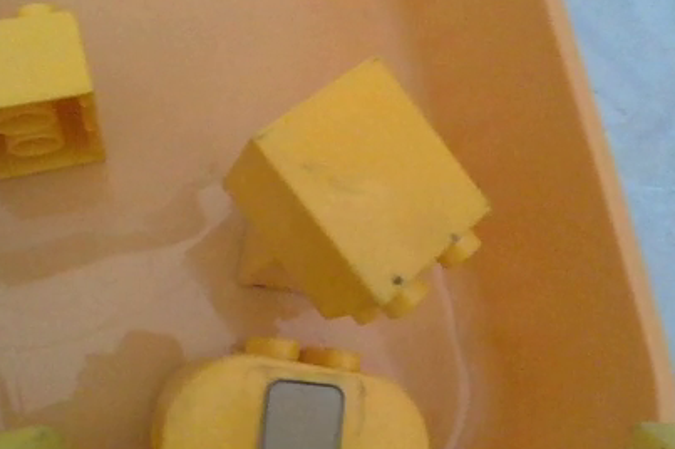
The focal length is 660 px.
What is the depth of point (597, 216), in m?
0.155
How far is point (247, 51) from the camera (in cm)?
20.4
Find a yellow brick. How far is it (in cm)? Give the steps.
Location: (359, 200)
Edges: (291, 110), (423, 285)
Size in pixels = √((423 - 291)² + (285 - 110)²) = 219 px
Actual size ≈ 4.1 cm
Distance from the camera = focal length × actual size / size in pixels = 660 × 4.1 / 219 = 12.4 cm
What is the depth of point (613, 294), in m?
0.153
